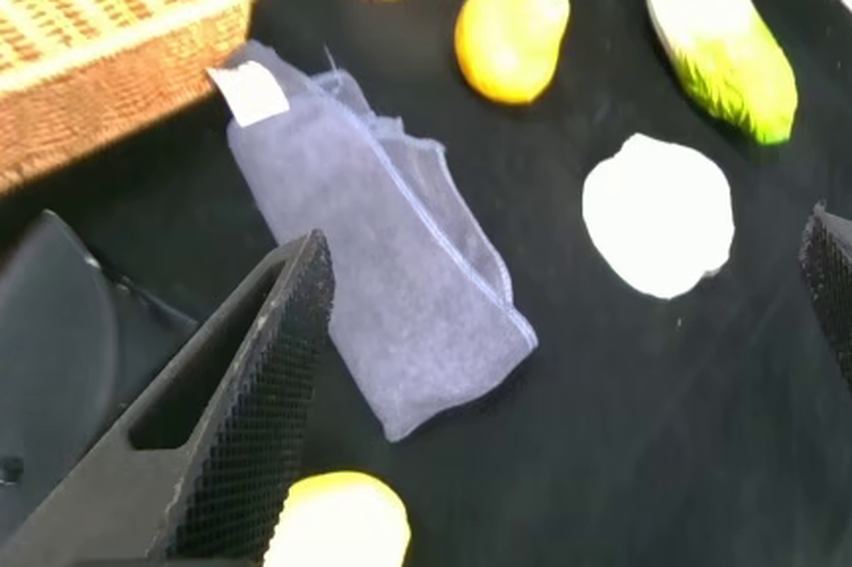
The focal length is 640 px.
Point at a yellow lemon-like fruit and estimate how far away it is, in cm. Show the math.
Position in the image: (512, 18)
Edge pixels: (458, 26), (557, 50)
Span in pixels = √((557 - 458)² + (50 - 26)²) = 102 px
Actual span ≈ 6.4 cm
Distance = focal length × actual span / span in pixels = 640 × 6.4 / 102 = 40.2 cm
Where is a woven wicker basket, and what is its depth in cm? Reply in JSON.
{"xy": [87, 2], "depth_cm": 31.0}
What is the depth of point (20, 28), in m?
0.290
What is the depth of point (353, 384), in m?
0.302
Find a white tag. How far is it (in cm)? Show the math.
Position in the image: (248, 87)
Edge pixels: (238, 68), (263, 119)
Span in pixels = √((263 - 238)² + (119 - 68)²) = 57 px
Actual span ≈ 2.8 cm
Distance = focal length × actual span / span in pixels = 640 × 2.8 / 57 = 31.4 cm
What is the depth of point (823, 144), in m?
0.577
